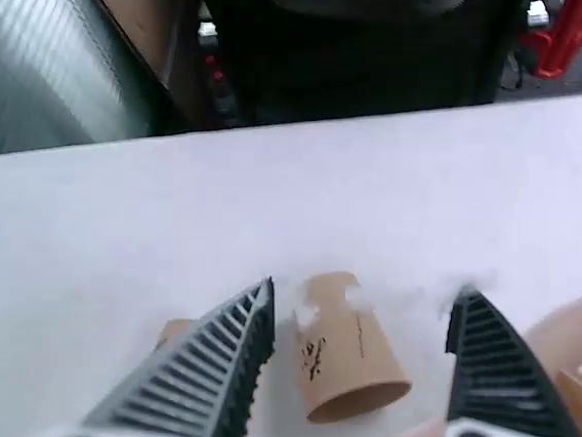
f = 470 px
- How long is it, the brown cup located at 346,362? A rough figure will do.
- About 10 centimeters.
- Find the true width of the brown cup located at 346,362. A rough figure will do.
- About 6 centimeters.
